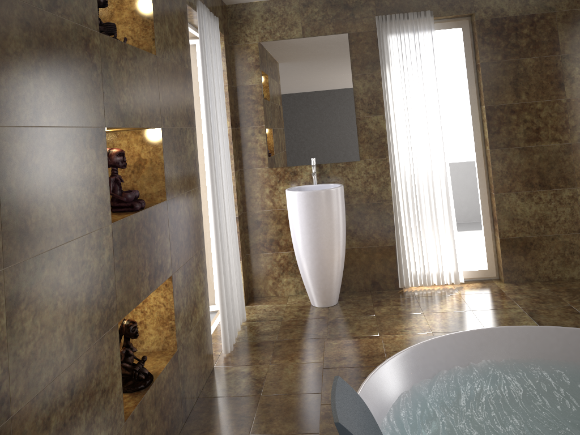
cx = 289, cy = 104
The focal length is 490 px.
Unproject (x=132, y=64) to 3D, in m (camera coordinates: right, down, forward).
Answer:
(-0.68, -0.17, 2.13)

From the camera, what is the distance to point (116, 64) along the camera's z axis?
77.6 inches

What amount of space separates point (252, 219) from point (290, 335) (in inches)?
42.6

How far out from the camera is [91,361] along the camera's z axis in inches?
62.2

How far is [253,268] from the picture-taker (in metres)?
4.12

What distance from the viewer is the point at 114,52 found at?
76.9 inches

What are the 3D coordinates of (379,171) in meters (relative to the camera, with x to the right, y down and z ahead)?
(0.74, 0.55, 4.05)

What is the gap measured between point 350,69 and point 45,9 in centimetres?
289

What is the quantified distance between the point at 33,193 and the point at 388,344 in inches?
85.3

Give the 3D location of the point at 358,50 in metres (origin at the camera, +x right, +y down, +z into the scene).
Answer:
(0.58, -0.46, 4.12)

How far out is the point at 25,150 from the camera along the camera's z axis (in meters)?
1.35

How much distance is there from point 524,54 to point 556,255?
1.62m

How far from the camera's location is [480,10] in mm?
4037

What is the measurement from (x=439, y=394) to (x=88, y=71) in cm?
209

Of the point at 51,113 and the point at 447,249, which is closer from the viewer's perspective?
the point at 51,113

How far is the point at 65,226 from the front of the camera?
1.51m

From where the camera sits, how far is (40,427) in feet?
4.27

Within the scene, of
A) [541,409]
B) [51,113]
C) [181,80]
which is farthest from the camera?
[181,80]

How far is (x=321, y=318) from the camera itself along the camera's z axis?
3.52 meters

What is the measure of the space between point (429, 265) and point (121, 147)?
106 inches

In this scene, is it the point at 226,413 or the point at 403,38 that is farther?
the point at 403,38

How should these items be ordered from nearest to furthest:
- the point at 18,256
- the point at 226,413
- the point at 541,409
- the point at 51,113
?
the point at 18,256, the point at 51,113, the point at 541,409, the point at 226,413

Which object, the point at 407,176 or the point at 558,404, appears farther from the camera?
the point at 407,176
